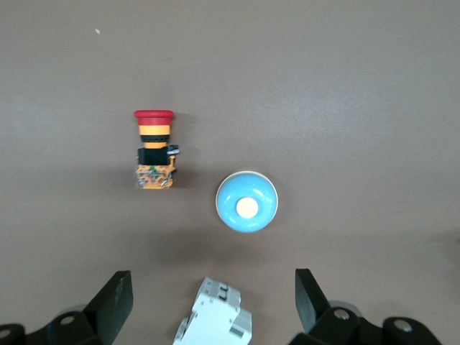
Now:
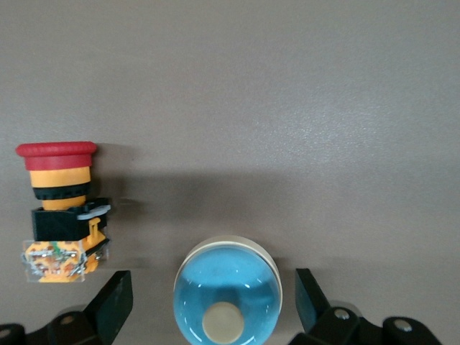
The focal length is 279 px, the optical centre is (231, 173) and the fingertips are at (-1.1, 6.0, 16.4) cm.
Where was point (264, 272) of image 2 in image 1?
[269, 188]
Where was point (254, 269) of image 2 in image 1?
[264, 185]
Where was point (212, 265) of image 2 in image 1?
[241, 180]
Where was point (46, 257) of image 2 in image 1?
[147, 174]
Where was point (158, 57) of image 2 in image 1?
[210, 61]
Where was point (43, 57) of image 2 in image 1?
[139, 58]
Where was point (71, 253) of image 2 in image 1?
[162, 173]
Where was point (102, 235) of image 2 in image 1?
[174, 166]
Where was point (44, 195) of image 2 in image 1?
[148, 139]
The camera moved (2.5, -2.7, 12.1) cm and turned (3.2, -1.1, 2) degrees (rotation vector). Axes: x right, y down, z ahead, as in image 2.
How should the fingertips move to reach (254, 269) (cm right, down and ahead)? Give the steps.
In image 1: (264, 185)
Lens distortion: small
With the camera's turn undone = (264, 185) rotated by (-3.2, 1.1, -2) degrees = (270, 199)
Shift in y = 199 - 269 = -70 px
Pixels from centre = 199 - 173 = 26 px
Depth = (focal length · move down - pixels from centre · move ahead) / shift = (279 · (-2.7) - 26 · 12.1) / (-70) = (-753.3 - 314.6) / (-70) = -1067.9 / (-70) = 15.3 cm
Right of the camera = (x - centre x) · depth / focal length = (254 - 231) · 15.3 / 279 = 1.3 cm
Down from the camera = (y - centre y) · depth / focal length = (269 - 173) · 15.3 / 279 = 5.3 cm
Offset = (right, down, depth) - fingertips = (1.3, 5.3, 15.3) - (-1.1, 6.0, 16.4) = (2.4, -0.7, -1.1) cm
Between the fingers? maybe
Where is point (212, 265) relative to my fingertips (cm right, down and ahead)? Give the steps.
In image 1: (241, 180)
Lens distortion: small
With the camera's turn undone = (241, 180) rotated by (-3.2, 1.1, -2) degrees = (247, 195)
Shift in y = 195 - 265 = -70 px
Pixels from centre = 195 - 173 = 22 px
Depth = (focal length · move down - pixels from centre · move ahead) / shift = (279 · (-2.7) - 22 · 12.1) / (-70) = (-753.3 - 266.2) / (-70) = -1019.5 / (-70) = 14.6 cm
Right of the camera = (x - centre x) · depth / focal length = (212 - 231) · 14.6 / 279 = -1.0 cm
Down from the camera = (y - centre y) · depth / focal length = (265 - 173) · 14.6 / 279 = 4.8 cm
Offset = (right, down, depth) - fingertips = (-1.0, 4.8, 14.6) - (-1.1, 6.0, 16.4) = (0.1, -1.2, -1.8) cm
Between the fingers? maybe
